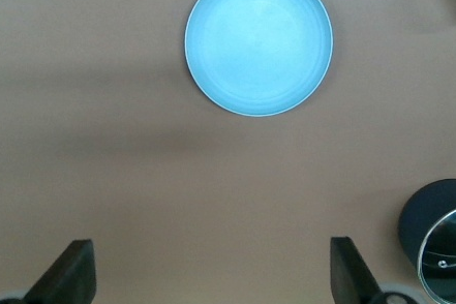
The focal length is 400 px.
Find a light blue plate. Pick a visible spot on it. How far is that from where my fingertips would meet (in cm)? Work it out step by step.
Where the fingertips would meet: pixel (214, 243), depth ≈ 16.4 cm
Light blue plate: pixel (260, 41), depth ≈ 55.6 cm
Ahead = object depth − fingertip depth = 55.6 − 16.4 = 39.2 cm
Right of the fingertips ≈ 3.8 cm
Down from the fingertips ≈ -13.7 cm
Distance = √(ahead² + right² + down²) = √(39.2² + 3.8² + (-13.7)²) = 41.7 cm
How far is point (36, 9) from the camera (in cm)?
54.9
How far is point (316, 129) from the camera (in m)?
0.586
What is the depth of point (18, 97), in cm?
57.3
